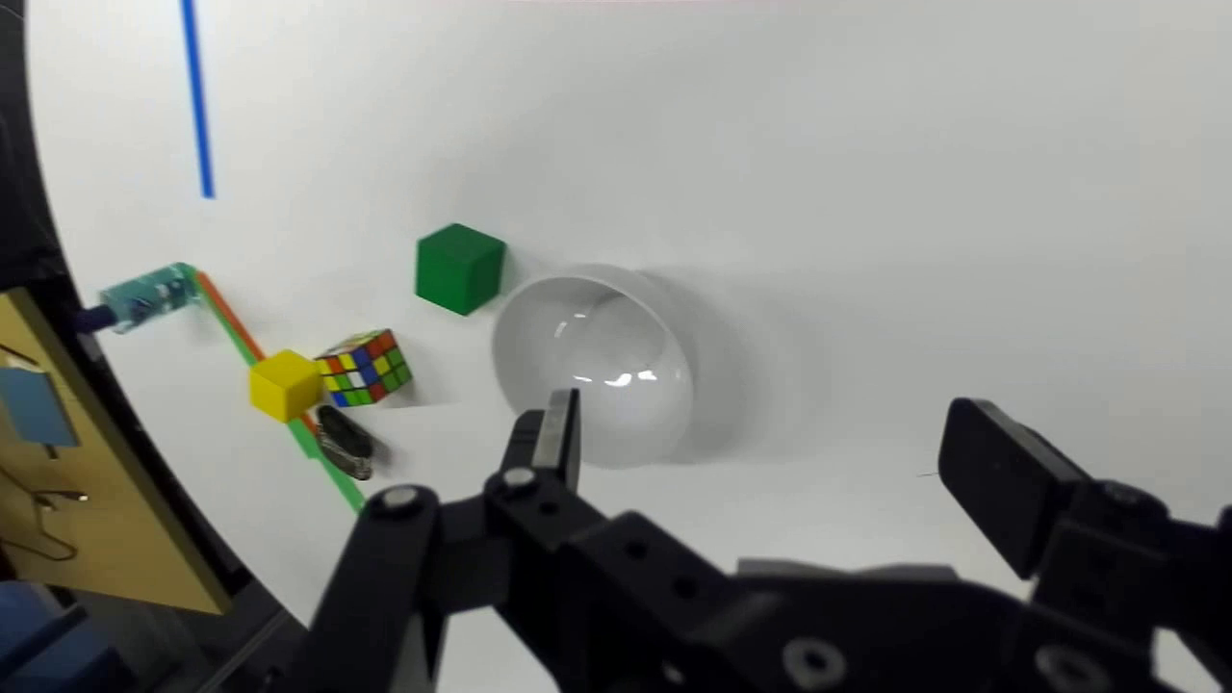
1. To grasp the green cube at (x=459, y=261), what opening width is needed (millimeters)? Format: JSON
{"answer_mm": 69}
